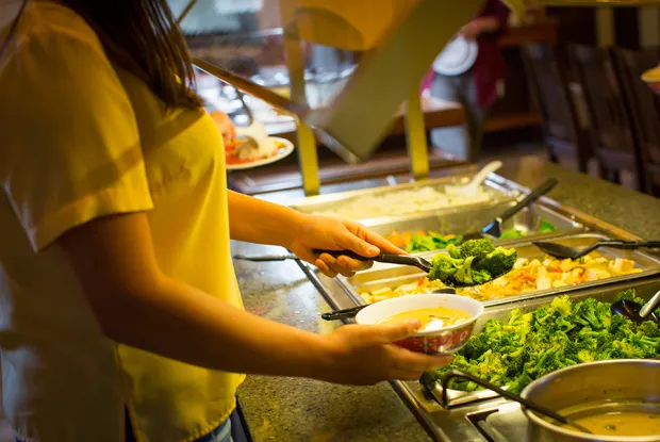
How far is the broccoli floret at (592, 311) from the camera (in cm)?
153.4
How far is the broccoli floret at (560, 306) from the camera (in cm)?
158.5
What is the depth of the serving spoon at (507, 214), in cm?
237.5
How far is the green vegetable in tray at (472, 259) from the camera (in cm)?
162.7
